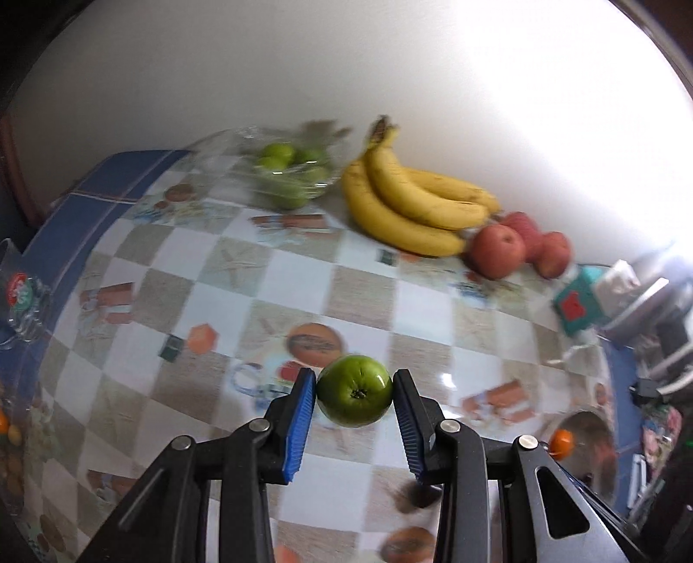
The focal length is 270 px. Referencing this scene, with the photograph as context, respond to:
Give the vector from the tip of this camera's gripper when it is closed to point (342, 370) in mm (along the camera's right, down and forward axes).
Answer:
(-3, -7, -20)

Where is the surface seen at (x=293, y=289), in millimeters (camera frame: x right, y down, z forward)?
(-56, -14, 250)

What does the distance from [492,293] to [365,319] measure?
17.7 centimetres

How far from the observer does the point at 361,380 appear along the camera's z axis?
0.354ft

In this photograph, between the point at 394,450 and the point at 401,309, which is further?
the point at 401,309

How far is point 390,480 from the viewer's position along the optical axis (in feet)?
0.595

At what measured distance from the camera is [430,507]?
0.171m

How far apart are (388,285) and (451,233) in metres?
0.111

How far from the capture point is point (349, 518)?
0.159m

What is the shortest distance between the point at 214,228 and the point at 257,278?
93 mm

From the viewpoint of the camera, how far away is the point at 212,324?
0.217 m

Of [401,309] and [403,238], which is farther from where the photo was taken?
[403,238]

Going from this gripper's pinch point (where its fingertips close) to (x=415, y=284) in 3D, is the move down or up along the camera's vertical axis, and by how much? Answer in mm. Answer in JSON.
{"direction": "up", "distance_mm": 57}

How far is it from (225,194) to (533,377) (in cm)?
45.4

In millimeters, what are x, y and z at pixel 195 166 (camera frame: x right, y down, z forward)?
(-249, -221, 329)

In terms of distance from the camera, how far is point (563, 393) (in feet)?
0.819

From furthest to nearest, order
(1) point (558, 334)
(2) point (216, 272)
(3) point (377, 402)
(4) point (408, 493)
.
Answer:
(1) point (558, 334), (2) point (216, 272), (4) point (408, 493), (3) point (377, 402)

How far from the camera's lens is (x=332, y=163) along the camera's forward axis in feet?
1.054

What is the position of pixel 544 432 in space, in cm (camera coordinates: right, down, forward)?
(22.3, 14.7, 22.0)

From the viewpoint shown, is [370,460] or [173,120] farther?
[173,120]

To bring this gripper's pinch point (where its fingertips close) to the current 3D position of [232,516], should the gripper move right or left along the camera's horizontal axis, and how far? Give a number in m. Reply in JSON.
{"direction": "left", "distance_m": 0.025}

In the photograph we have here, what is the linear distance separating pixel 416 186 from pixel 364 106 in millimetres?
156

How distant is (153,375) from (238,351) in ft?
0.282

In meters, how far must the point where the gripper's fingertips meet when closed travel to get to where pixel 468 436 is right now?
0.073

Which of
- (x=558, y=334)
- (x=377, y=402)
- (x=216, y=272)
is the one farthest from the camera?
(x=558, y=334)

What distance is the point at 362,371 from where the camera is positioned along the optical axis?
110 millimetres

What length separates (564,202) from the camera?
330 millimetres
